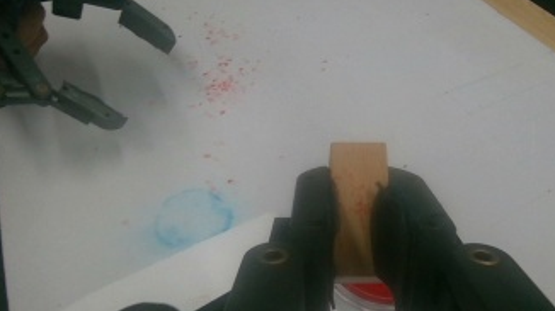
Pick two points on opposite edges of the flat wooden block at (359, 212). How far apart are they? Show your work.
Real span ≈ 3.8 cm
Edges: (359, 143), (359, 277)
Span in the image = 277 - 143 = 134 px
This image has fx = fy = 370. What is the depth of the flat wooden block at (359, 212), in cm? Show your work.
Depth = focal length · real span / span in the image = 370 · 3.8 / 134 = 10.5 cm
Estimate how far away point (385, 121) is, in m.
0.305
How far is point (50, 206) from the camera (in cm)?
23.6
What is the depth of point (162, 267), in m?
0.219
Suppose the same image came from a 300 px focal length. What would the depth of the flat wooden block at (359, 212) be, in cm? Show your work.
Depth = focal length · real span / span in the image = 300 · 3.8 / 134 = 8.5 cm
